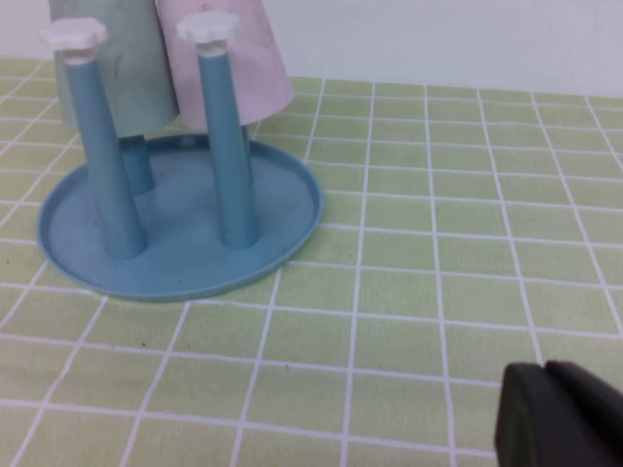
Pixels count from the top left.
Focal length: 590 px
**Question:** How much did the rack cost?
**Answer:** Can't tell from the photo

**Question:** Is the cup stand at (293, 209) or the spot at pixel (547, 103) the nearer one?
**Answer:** The cup stand at (293, 209)

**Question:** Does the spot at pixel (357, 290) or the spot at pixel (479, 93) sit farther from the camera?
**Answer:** The spot at pixel (479, 93)

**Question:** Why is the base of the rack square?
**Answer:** The base isn't square; it's round.

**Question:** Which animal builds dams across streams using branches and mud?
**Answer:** A beaver

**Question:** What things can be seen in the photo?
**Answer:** A rack, two cups, a checked surface, part of a dark gripper

